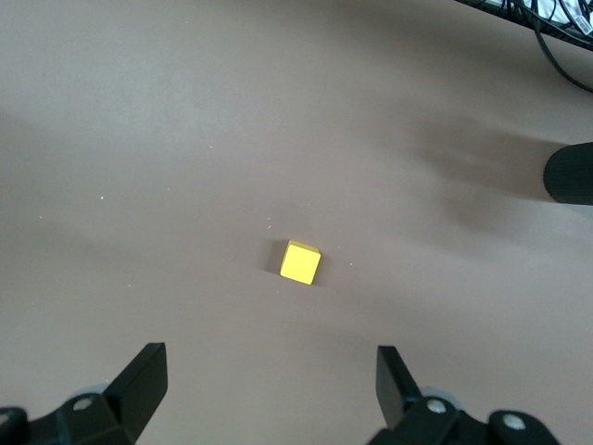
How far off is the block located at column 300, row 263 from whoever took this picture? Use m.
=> Its depth is about 0.537 m.
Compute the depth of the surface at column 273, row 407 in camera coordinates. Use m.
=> I'd estimate 0.613 m.
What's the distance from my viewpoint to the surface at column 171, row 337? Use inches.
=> Estimated at 23.4 in.
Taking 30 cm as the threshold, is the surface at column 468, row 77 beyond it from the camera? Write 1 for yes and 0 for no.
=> 1
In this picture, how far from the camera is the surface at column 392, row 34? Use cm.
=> About 55.5 cm.
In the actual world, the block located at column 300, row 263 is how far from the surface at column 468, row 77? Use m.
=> Roughly 0.397 m.
